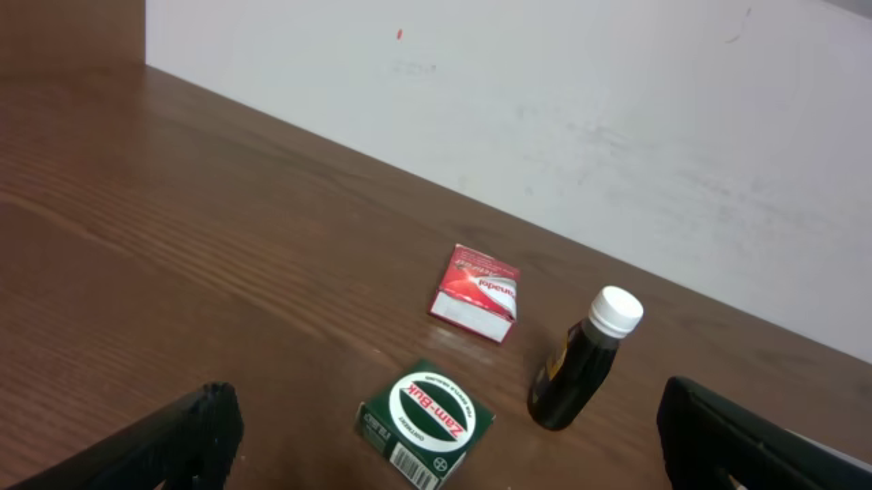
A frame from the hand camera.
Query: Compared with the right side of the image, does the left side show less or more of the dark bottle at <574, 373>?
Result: Less.
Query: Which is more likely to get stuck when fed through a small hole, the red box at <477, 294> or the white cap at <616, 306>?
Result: The red box.
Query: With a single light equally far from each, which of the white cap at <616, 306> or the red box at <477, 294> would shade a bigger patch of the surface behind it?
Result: The red box.
